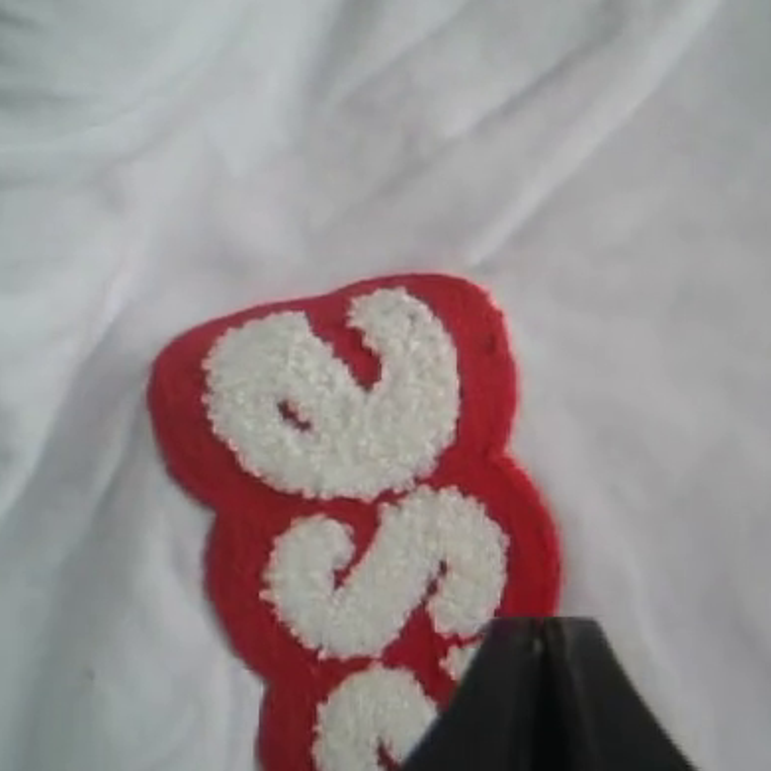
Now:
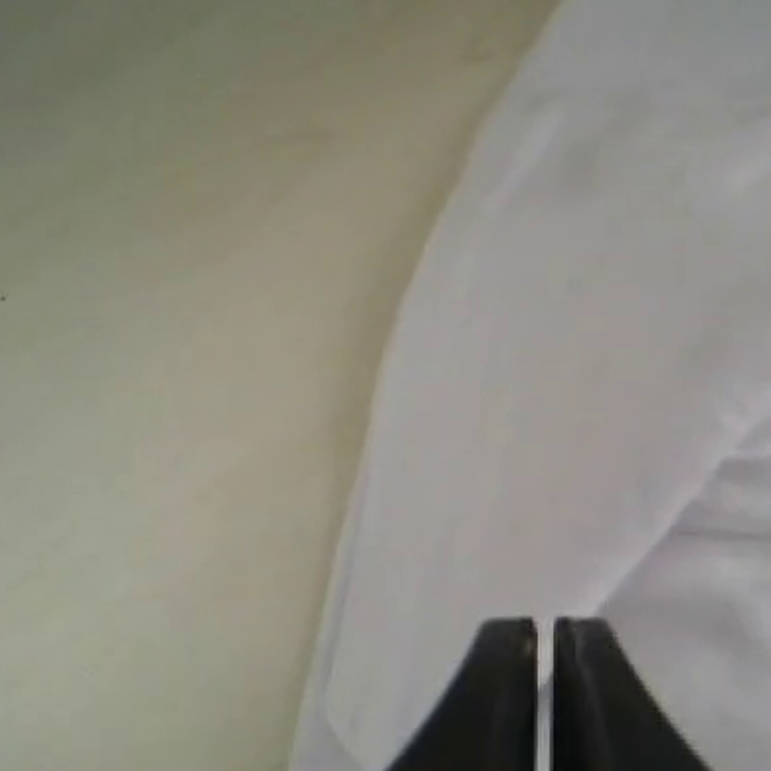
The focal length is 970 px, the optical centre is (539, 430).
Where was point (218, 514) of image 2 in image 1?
out of view
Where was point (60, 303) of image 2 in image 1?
out of view
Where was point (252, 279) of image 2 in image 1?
out of view
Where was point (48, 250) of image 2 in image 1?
out of view
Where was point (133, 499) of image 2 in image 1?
out of view
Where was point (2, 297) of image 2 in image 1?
out of view
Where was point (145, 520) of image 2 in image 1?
out of view
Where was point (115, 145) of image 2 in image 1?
out of view
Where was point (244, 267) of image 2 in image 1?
out of view
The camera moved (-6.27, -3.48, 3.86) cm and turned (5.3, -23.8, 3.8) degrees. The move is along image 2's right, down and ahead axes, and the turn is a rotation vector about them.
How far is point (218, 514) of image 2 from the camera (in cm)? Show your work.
Match in image 1: out of view, so can't triangulate
Depth by eye ≈ 21.9 cm
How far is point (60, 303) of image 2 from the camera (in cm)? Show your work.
Match in image 1: out of view, so can't triangulate
Depth by eye ≈ 23.8 cm
